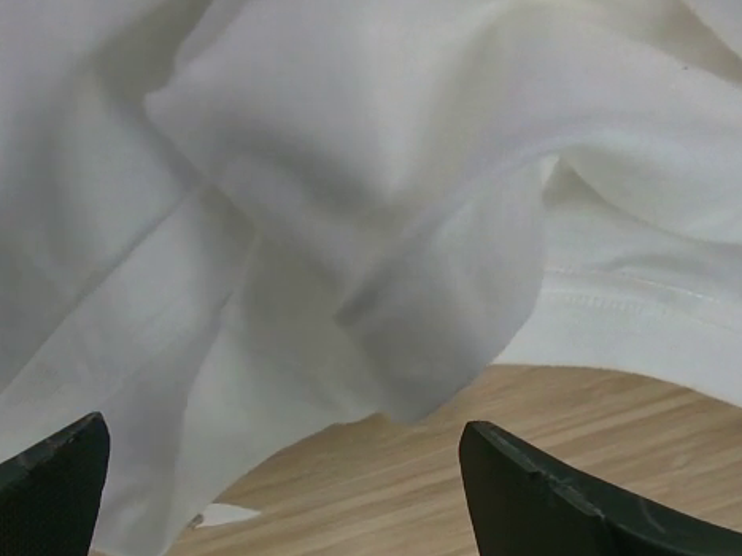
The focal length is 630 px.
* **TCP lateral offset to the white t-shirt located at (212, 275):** Left: 0.019 m.
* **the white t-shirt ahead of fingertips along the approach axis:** 0.035 m.
